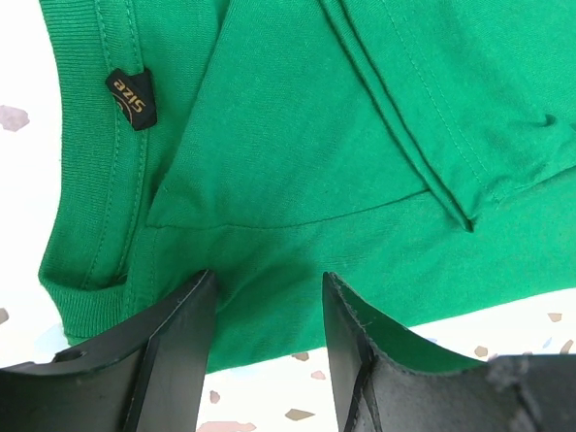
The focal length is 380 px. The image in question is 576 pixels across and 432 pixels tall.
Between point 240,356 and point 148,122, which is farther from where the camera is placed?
point 240,356

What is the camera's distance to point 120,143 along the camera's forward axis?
0.124m

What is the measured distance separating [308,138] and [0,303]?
0.125 metres

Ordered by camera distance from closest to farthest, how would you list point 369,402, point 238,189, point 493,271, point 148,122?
point 369,402
point 148,122
point 238,189
point 493,271

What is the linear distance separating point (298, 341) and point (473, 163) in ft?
0.383

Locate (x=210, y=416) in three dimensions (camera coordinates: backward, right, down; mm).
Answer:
(-176, -36, 94)

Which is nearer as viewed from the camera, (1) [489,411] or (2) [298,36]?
(1) [489,411]

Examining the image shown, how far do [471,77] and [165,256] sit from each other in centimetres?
14.7

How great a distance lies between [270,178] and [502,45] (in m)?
0.116

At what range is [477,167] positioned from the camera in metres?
0.177

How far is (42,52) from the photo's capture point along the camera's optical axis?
11.2 centimetres

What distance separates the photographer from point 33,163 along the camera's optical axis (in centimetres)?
12.0

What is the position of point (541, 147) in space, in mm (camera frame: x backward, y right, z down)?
(-181, 123, -33)

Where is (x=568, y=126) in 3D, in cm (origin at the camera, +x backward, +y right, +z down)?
(-18.6, 14.0, -4.4)

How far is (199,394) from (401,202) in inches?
4.54

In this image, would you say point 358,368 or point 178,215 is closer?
point 358,368

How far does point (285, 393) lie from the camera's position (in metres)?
0.188

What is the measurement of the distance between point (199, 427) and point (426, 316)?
0.416 feet

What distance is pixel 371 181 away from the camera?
164 mm

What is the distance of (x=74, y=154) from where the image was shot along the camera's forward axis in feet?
0.401

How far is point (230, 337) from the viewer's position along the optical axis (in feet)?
0.531

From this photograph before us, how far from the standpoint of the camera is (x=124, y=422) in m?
0.064

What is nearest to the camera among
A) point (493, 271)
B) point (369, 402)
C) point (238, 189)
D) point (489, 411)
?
point (489, 411)
